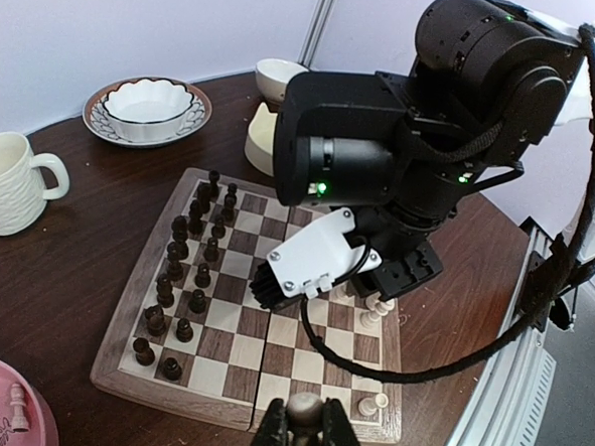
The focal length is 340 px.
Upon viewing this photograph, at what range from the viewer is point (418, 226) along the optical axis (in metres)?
0.21

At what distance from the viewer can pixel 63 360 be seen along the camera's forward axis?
0.815 ft

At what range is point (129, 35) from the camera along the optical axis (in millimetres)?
477

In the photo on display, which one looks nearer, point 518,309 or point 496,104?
point 496,104

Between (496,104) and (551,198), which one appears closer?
(496,104)

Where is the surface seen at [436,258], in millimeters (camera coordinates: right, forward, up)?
(114, 262, -28)

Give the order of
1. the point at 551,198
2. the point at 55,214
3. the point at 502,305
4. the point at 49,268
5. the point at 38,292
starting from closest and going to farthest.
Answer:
1. the point at 38,292
2. the point at 49,268
3. the point at 55,214
4. the point at 502,305
5. the point at 551,198

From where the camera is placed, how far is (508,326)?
42.9cm

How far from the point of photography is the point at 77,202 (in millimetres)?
369

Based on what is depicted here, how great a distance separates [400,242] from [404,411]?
0.21 m

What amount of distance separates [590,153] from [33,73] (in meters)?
1.03

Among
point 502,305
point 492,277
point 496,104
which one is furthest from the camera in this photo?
point 492,277

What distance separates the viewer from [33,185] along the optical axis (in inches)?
12.22

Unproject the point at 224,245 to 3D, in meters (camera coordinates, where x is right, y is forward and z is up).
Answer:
(-0.080, 0.361, -0.024)

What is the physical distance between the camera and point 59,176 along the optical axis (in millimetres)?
325

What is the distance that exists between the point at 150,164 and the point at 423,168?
39.1cm

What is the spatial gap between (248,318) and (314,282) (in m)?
0.11

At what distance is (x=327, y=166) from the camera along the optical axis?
0.511 feet

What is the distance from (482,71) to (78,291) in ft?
1.25

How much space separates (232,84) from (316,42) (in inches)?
12.96

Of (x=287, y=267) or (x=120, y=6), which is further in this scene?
(x=120, y=6)

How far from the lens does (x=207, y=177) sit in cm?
42.3

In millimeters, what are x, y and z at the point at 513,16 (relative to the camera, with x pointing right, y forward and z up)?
(110, 128, 108)
